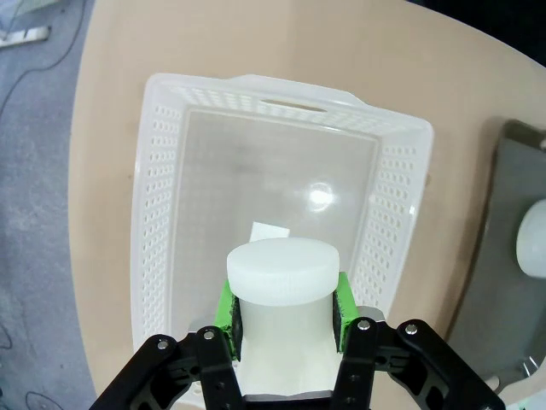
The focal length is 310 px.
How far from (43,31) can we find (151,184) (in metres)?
1.380

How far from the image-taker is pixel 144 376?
89mm

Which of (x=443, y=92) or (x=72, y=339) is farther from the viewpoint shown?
(x=72, y=339)

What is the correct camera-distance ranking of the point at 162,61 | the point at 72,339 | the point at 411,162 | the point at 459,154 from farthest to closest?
the point at 72,339
the point at 459,154
the point at 162,61
the point at 411,162

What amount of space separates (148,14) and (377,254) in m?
0.319

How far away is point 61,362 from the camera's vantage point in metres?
1.297

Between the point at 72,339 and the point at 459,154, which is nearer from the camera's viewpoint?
the point at 459,154

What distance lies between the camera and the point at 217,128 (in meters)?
0.274

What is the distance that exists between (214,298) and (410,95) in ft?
0.947

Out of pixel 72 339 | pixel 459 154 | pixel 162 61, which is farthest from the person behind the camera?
pixel 72 339

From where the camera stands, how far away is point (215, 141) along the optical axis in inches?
10.87

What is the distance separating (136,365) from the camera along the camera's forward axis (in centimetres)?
9.3

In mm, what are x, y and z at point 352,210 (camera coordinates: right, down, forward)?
(78, 1, 295)

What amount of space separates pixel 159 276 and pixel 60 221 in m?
1.203

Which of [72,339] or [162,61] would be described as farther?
[72,339]

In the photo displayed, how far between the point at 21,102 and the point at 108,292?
1.339 metres

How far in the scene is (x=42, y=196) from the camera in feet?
3.665

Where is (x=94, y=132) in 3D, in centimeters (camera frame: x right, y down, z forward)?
(-17.9, -7.6, 26.9)

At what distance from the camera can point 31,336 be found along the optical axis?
1.260 meters

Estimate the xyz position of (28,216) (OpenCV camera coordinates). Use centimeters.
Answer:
(-114.5, 3.5, 113.0)

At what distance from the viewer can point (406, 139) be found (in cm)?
23.6

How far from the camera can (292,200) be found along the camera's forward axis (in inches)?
11.44

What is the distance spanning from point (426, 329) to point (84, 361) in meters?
1.779
